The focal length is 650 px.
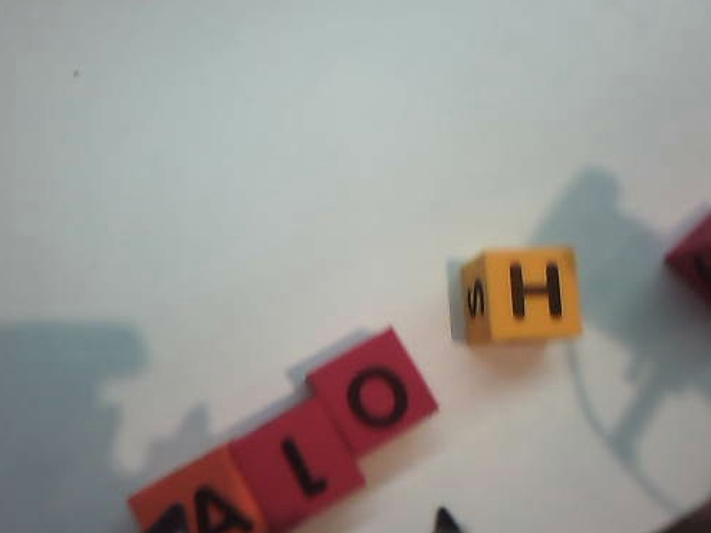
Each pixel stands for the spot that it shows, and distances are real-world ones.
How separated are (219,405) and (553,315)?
191 millimetres

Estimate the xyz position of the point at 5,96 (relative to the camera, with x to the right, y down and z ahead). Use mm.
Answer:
(-205, -99, 390)

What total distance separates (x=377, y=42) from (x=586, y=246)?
7.28 inches

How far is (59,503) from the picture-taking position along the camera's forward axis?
13.98 inches

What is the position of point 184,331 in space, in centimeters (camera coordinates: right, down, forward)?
(-9.8, 3.7, 37.6)

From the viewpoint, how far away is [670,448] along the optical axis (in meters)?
0.386

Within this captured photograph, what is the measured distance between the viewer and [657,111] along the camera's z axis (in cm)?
42.4

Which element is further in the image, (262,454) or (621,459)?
(621,459)

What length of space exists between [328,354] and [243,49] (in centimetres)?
19.5

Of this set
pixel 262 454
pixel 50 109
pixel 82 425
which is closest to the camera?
pixel 262 454

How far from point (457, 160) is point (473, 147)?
0.045 feet

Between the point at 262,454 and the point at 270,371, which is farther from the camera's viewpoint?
the point at 270,371

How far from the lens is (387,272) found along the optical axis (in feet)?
1.283

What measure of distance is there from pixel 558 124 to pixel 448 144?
0.241 feet

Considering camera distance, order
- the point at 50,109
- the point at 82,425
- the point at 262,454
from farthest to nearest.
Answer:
the point at 50,109, the point at 82,425, the point at 262,454

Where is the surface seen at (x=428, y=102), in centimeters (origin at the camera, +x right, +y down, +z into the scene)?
(4.6, -10.4, 41.3)

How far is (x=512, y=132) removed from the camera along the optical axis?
1.357 feet

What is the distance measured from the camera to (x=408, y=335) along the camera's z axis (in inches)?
15.18

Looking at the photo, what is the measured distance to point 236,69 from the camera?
1.331 feet

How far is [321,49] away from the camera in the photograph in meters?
0.413

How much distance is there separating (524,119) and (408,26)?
9.6 centimetres

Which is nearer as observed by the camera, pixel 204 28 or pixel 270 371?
pixel 270 371

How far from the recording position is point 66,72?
396 millimetres
